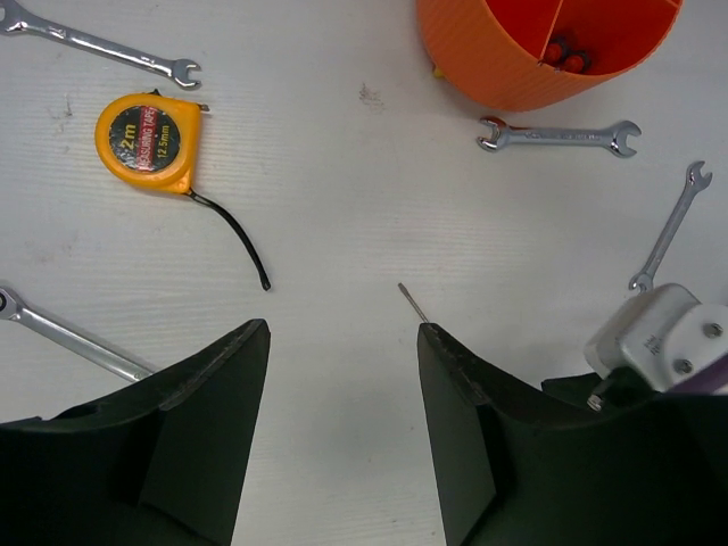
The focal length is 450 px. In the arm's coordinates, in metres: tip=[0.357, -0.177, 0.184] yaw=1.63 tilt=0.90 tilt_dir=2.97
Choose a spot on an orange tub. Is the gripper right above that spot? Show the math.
Orange tub: at (511, 63)
Spot straight below the gripper: (285, 301)
Gap right in the picture ≈ 0.115 m
Gap up in the picture ≈ 0.139 m
Picture right, in the arm's axes = (cos(yaw), sin(yaw)) = (cos(1.63), sin(1.63)) = (-0.059, 0.998)
Picture up, in the arm's axes = (-sin(yaw), cos(yaw)) = (-0.998, -0.059)
Move = gap right × picture right + gap up × picture up = 0.115 × (-0.059, 0.998) + 0.139 × (-0.998, -0.059) = (-0.146, 0.107) m
Goal = tip + move = (0.357, -0.177) + (-0.146, 0.107) = (0.211, -0.070) m
Length of the move = √((-0.146)² + 0.107²) = 0.181 m
Lined up (within 0.02 m)? 0.181 ≥ 0.02, so no
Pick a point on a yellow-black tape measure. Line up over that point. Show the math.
Yellow-black tape measure: at (148, 140)
Spot straight below the gripper: (285, 301)
Gap right in the picture ≈ -0.084 m
Gap up in the picture ≈ 0.098 m
Picture right, in the arm's axes = (cos(yaw), sin(yaw)) = (cos(1.63), sin(1.63)) = (-0.059, 0.998)
Picture up, in the arm's axes = (-sin(yaw), cos(yaw)) = (-0.998, -0.059)
Move = gap right × picture right + gap up × picture up = -0.084 × (-0.059, 0.998) + 0.098 × (-0.998, -0.059) = (-0.093, -0.090) m
Goal = tip + move = (0.357, -0.177) + (-0.093, -0.090) = (0.264, -0.267) m
Length of the move = √((-0.093)² + (-0.090)²) = 0.129 m
Lined up before the move (within 0.02 m)? 0.129 ≥ 0.02, so no
